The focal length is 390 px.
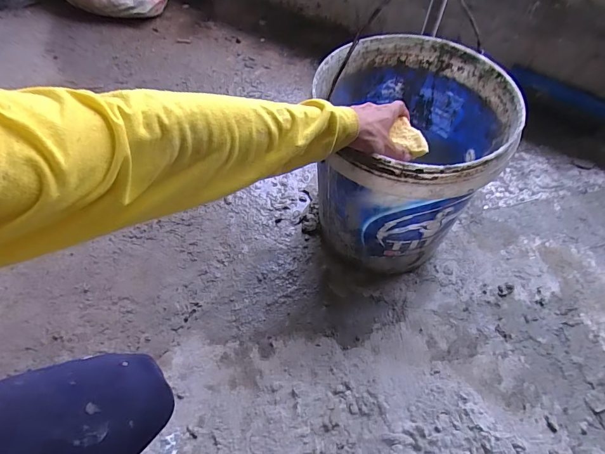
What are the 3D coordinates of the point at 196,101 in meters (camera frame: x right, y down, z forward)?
(-0.087, -0.102, 0.315)

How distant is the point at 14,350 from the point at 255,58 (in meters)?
0.885

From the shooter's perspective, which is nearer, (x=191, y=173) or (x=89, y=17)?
(x=191, y=173)

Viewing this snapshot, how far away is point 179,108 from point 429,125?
0.578 meters

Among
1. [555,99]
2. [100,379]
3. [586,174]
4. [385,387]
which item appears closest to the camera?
[100,379]

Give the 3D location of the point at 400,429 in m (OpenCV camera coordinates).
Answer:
(0.134, 0.277, 0.528)

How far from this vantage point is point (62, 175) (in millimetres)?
234

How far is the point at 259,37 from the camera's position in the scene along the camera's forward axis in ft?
3.645

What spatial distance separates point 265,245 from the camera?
771 millimetres

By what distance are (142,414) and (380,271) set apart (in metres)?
0.472

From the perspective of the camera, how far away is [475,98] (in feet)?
2.120

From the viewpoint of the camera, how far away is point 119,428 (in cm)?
40.1

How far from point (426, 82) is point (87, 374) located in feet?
2.220

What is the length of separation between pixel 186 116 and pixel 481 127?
0.525m

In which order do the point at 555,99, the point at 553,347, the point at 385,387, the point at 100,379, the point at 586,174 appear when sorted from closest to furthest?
the point at 100,379
the point at 385,387
the point at 553,347
the point at 586,174
the point at 555,99

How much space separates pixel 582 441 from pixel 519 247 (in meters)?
0.346

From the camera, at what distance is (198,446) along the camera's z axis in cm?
57.2

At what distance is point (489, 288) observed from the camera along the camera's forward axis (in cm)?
73.3

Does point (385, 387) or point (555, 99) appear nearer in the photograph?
point (385, 387)

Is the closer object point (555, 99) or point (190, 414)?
point (190, 414)

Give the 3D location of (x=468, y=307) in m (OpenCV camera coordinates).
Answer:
(0.306, 0.148, 0.711)

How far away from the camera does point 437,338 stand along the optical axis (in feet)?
2.223

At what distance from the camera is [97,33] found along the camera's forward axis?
1.067 meters
